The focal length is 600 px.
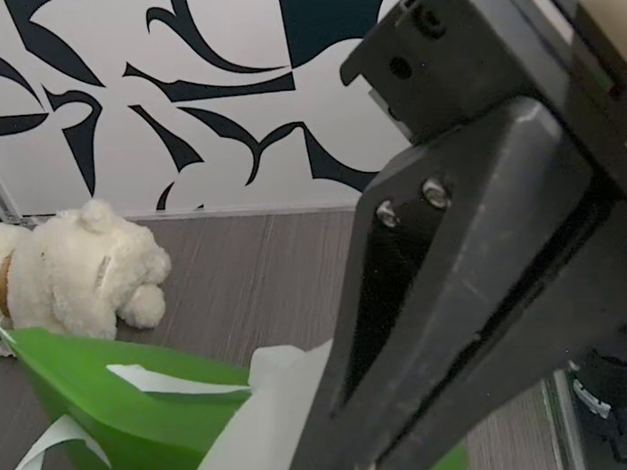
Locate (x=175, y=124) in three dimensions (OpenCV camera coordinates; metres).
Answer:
(-0.183, -0.142, 0.794)

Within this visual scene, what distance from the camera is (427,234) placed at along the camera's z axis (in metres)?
0.13

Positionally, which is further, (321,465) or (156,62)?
(156,62)

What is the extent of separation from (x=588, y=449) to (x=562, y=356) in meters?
0.43

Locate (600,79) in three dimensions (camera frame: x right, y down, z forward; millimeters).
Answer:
(59, -30, 118)

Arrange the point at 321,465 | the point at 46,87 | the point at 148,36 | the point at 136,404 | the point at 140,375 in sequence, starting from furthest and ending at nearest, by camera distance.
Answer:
the point at 46,87
the point at 148,36
the point at 140,375
the point at 136,404
the point at 321,465

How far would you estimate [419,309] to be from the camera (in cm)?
11.2

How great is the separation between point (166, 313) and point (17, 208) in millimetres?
397

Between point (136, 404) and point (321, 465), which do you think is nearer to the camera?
point (321, 465)

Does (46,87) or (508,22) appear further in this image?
(46,87)

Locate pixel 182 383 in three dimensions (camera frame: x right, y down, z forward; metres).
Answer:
(-0.076, 0.080, 0.363)

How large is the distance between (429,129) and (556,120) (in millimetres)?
34

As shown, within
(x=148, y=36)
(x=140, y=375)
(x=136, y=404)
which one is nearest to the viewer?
(x=136, y=404)

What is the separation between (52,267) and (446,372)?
1.786 ft

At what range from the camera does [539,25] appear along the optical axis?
114mm

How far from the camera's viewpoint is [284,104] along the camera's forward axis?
0.75 meters

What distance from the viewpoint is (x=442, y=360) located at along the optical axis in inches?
4.34

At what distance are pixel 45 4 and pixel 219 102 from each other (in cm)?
23.0

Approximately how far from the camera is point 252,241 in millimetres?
745

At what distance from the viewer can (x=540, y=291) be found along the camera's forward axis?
11.6 centimetres

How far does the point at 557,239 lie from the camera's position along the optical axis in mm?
119

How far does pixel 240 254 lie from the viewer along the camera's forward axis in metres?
0.73

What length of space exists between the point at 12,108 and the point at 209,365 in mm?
578
